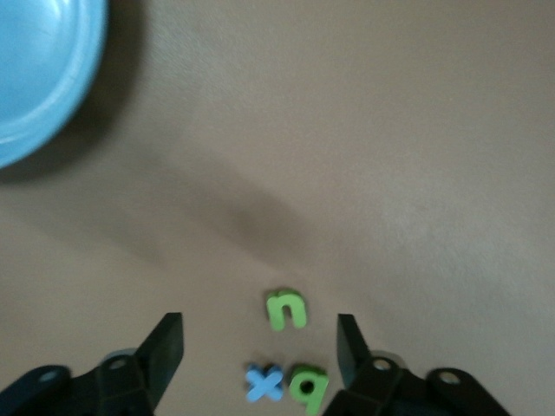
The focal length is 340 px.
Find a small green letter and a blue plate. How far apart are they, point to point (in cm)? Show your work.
Small green letter: pixel (290, 298), depth ≈ 21.6 cm
Blue plate: pixel (53, 39), depth ≈ 18.6 cm
Offset across the image ≈ 20.2 cm
Depth offset = 21.6 - 18.6 = 3.0 cm
Total distance = √(offset across the image² + depth offset²) = √(20.2² + 3.0²) = 20.4 cm
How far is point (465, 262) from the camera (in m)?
0.214
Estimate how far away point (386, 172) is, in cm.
20.4
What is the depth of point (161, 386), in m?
0.128
